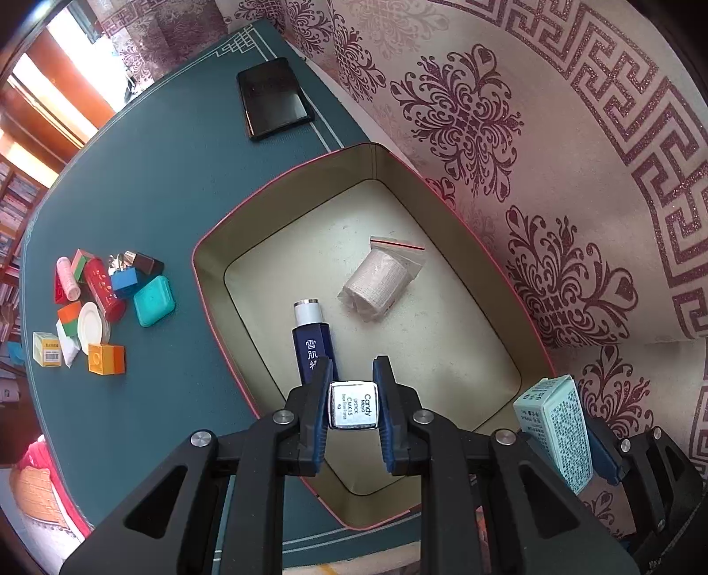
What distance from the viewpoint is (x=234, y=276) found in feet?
0.677

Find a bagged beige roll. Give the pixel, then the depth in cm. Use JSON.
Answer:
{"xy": [376, 285], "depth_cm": 16.3}

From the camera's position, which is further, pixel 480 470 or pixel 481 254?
pixel 481 254

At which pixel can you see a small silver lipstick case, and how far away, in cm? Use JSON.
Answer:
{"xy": [353, 406], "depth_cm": 9.1}

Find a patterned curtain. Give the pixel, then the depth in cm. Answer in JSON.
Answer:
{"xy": [553, 133], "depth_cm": 7.4}

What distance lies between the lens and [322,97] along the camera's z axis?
9.24 inches

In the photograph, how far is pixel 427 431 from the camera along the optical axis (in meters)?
0.070

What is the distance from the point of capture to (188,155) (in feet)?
0.769

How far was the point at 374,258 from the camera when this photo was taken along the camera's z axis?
16.7cm

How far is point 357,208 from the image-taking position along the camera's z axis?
0.209 meters

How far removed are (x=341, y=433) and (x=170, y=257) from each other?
219 mm

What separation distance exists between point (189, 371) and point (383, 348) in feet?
0.544

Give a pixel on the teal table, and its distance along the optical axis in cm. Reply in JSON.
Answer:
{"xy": [146, 186], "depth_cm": 23.4}

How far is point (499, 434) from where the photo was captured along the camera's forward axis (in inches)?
2.54

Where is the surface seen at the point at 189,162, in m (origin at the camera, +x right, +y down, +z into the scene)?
(-0.175, -0.149, 0.233)

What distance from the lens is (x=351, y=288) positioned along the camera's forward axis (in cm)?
16.4

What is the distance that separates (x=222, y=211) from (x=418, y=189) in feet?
0.559

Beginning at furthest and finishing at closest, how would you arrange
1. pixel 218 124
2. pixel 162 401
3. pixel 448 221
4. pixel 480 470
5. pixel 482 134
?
pixel 218 124 > pixel 162 401 > pixel 448 221 > pixel 482 134 > pixel 480 470

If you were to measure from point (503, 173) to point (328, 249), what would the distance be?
13.6cm

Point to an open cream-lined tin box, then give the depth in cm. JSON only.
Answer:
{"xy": [283, 177], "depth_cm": 17.0}

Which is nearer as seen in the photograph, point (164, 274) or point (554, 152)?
point (554, 152)

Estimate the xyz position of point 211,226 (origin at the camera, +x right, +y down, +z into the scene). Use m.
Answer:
(-0.124, -0.064, 0.218)

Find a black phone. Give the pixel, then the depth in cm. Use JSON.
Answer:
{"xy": [275, 100], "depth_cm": 22.9}
